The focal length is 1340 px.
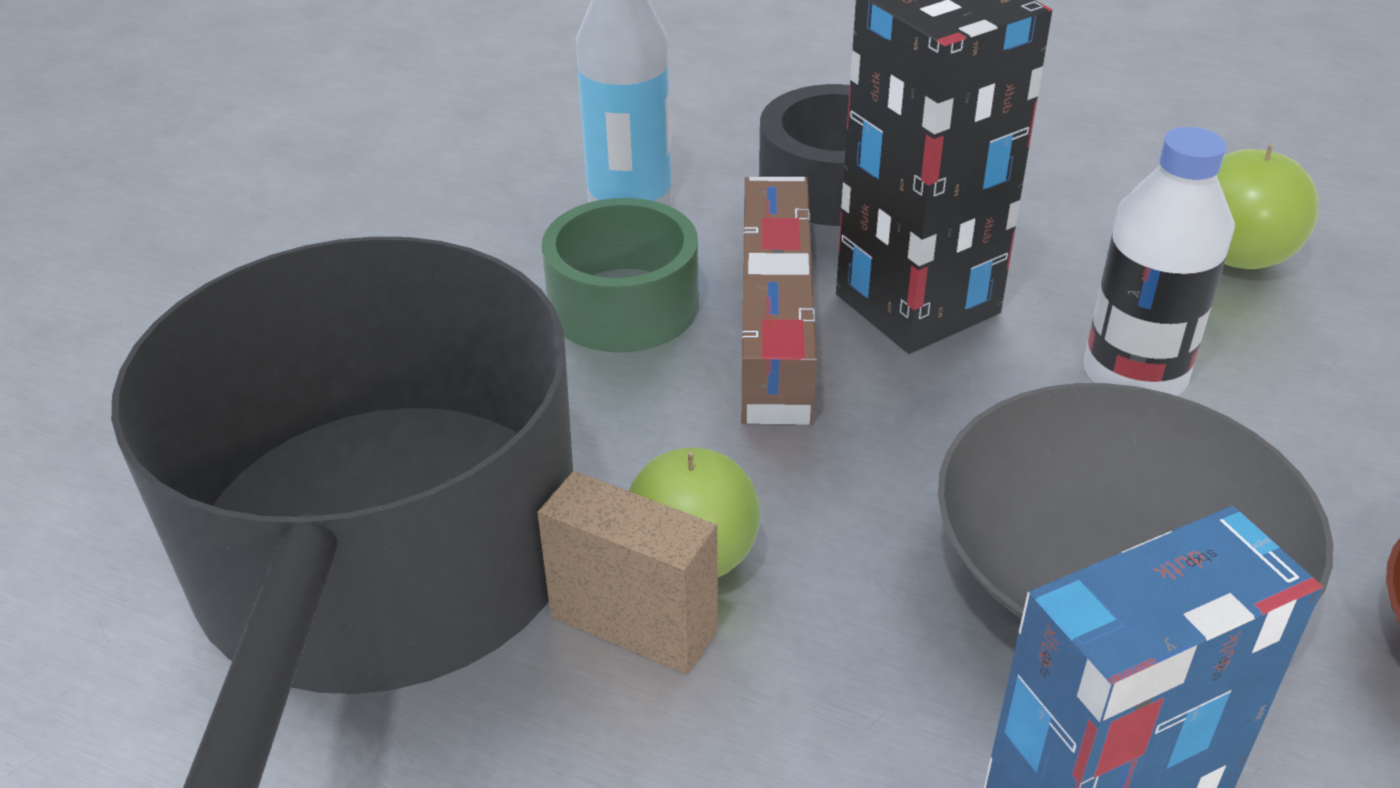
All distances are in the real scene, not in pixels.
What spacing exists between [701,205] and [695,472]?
1.071 feet

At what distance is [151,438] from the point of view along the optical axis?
62.7 cm

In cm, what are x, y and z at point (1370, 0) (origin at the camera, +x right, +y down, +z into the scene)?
(56.7, -33.3, 113.7)

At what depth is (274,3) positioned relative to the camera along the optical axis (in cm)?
115.7

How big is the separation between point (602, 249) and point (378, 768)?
37.2cm

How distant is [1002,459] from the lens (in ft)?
2.260

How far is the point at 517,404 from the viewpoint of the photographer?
2.353 feet

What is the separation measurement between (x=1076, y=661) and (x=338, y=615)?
31.6cm

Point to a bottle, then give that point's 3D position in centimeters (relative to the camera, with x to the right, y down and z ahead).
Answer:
(1162, 268), at (23.9, -6.5, 69.5)

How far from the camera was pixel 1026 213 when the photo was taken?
0.898 metres

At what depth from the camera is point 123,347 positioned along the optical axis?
0.800 m

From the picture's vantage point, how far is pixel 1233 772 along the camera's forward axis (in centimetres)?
47.5

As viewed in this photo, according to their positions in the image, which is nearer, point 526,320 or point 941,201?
point 526,320

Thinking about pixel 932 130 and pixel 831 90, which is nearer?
pixel 932 130

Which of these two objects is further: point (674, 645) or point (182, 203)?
point (182, 203)

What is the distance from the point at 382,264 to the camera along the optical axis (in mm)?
689

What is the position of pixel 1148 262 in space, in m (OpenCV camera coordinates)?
(0.233, -0.068, 0.697)

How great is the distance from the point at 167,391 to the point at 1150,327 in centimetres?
50.3
